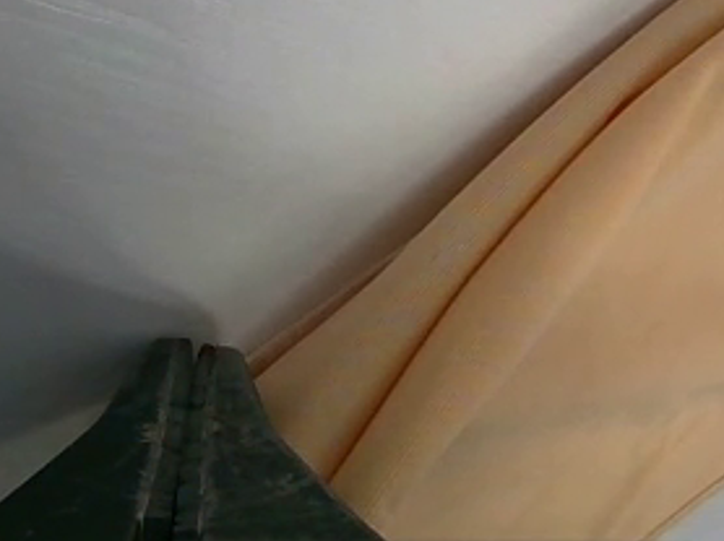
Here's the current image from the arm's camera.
Distance between the surface at (681, 29) and the surface at (704, 321) please
In inches, please. Round it. Format: JSON
=> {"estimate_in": 4}
Could you estimate how far the surface at (681, 29) is from the camera, in inches? Round it. Format: JSON
=> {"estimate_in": 7}
Is the surface at (1, 443) in front of the surface at (360, 326), as seen from the camera? Format: JSON
=> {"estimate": true}
Give me the range from the camera to the surface at (66, 126). In inches, please. Round it. Format: JSON
=> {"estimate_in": 4}
I'd like to know the distance between the surface at (66, 126) and the surface at (639, 188). In inches, please. Round it. Format: JSON
=> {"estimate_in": 4}
Which is the far one, the surface at (365, 136) or the surface at (704, 321)? Format: JSON
=> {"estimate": "surface at (704, 321)"}
